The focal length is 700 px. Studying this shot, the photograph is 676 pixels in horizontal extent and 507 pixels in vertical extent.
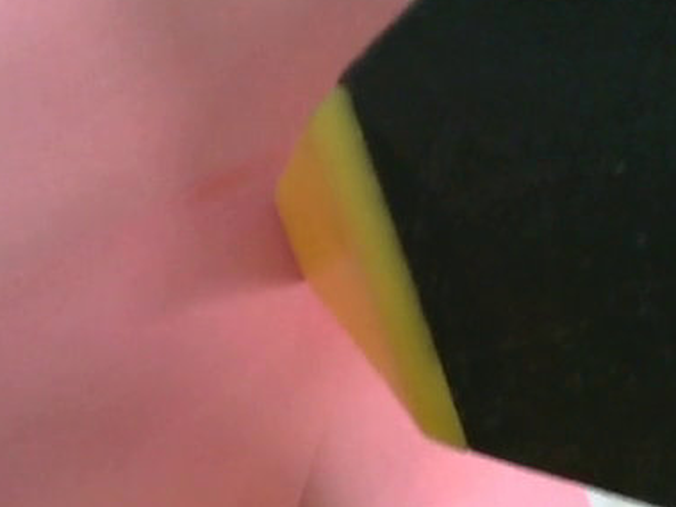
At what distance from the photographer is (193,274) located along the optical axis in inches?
3.62

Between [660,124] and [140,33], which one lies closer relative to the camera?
[660,124]

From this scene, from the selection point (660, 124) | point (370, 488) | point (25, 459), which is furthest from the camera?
point (370, 488)

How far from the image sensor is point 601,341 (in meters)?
0.048

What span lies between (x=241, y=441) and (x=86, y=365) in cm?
2.3

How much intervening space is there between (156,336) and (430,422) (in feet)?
0.142

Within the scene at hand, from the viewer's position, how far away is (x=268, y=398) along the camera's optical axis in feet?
0.316

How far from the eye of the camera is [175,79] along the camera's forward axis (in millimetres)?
91

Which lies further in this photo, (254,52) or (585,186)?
(254,52)

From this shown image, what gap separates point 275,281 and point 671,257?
0.061 meters

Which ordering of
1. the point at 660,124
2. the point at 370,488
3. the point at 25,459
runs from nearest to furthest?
the point at 660,124 < the point at 25,459 < the point at 370,488

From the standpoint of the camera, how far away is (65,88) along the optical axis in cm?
8.6

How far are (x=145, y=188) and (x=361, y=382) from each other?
4.1cm

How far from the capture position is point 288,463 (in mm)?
98

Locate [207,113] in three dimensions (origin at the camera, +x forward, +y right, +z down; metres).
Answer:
(0.093, -0.017, -0.018)

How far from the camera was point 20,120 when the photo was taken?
3.28 inches

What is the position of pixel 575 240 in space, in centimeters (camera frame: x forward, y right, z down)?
(4.6, 1.6, -0.1)

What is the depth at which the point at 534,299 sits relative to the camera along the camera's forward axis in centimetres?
4.9

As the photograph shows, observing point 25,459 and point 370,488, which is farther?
point 370,488

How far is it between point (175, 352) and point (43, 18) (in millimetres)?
43

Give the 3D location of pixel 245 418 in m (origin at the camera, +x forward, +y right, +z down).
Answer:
(0.095, -0.013, 0.023)

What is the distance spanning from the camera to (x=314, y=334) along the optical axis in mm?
99

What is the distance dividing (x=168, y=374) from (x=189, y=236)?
0.71 inches
